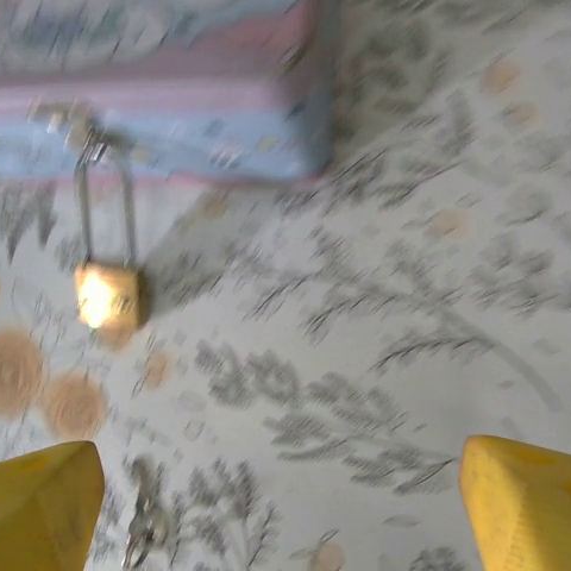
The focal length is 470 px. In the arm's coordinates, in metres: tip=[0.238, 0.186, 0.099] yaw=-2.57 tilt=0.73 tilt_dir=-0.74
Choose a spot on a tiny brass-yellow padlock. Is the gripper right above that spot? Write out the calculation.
Tiny brass-yellow padlock: at (107, 295)
Where the gripper would land: (333, 437)
Gap right in the picture ≈ -0.087 m
Gap up in the picture ≈ 0.057 m
Picture right, in the arm's axes = (cos(yaw), sin(yaw)) = (cos(-2.57), sin(-2.57)) = (-0.841, -0.541)
Picture up, in the arm's axes = (-sin(yaw), cos(yaw)) = (0.541, -0.841)
Move = gap right · picture right + gap up · picture up = -0.087 · (-0.841, -0.541) + 0.057 · (0.541, -0.841) = (0.104, -0.001) m
Target = tip + move = (0.238, 0.186) + (0.104, -0.001) = (0.342, 0.185) m
Distance to move = √(0.104² + (-0.001)²) = 0.104 m
Lined up (within 0.02 m)? 0.104 ≥ 0.02, so no
